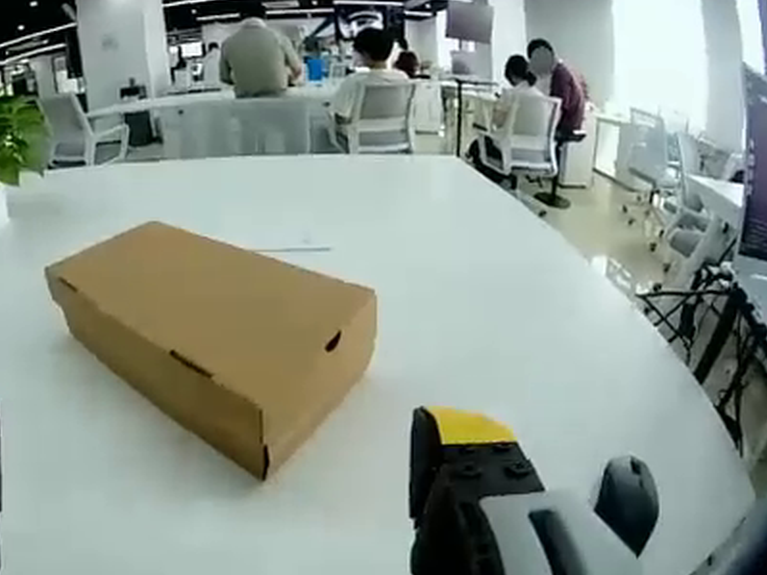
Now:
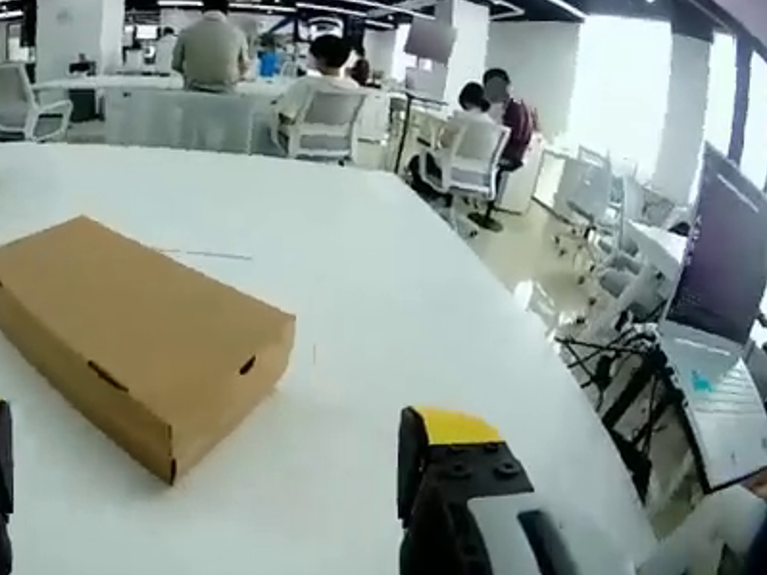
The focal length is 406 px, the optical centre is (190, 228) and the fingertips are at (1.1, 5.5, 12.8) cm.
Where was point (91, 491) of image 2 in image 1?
[177, 491]
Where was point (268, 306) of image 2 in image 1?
[346, 283]
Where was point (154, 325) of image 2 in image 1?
[234, 312]
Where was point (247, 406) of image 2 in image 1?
[337, 394]
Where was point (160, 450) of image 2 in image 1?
[250, 440]
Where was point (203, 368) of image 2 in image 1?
[287, 349]
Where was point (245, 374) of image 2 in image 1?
[331, 350]
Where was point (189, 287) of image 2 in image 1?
[264, 273]
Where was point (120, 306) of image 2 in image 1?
[197, 297]
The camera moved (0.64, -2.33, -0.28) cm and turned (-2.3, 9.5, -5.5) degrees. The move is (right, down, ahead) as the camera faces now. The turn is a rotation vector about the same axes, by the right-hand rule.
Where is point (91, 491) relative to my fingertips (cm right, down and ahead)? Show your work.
Same point in image 1: (177, 491)
Lens distortion: too large to triangulate
Depth by eye ≈ 25.9 cm
Right of the camera ≈ -7.7 cm
Down from the camera ≈ 20.3 cm
From the fingertips = (right, down, depth) − fingertips = (-7.7, 20.3, 25.9) − (1.1, 5.5, 12.8) = (-8.8, 14.8, 13.1) cm
Between the fingers? no
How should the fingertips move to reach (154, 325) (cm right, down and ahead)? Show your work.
Same point in image 1: (234, 312)
Lens distortion: small
Corrected for the turn = (234, 312) rotated by (2.3, -9.5, 5.5) degrees = (159, 295)
Disparity in y = 295 − 325 = -30 px
Pixels from centre = 295 − 228 = 67 px
Depth = (focal length × move down − pixels from centre × move ahead) ÷ disparity = (406 × (-2.33) − 67 × (-0.28)) ÷ (-30) = (-945.98 − (-18.76)) ÷ (-30) = -927.22 ÷ (-30) = 30.9 cm
Right of the camera ≈ -2.8 cm
Down from the camera ≈ 7.6 cm
From the fingertips = (right, down, depth) − fingertips = (-2.8, 7.6, 30.9) − (1.1, 5.5, 12.8) = (-3.9, 2.1, 18.1) cm
Between the fingers? no
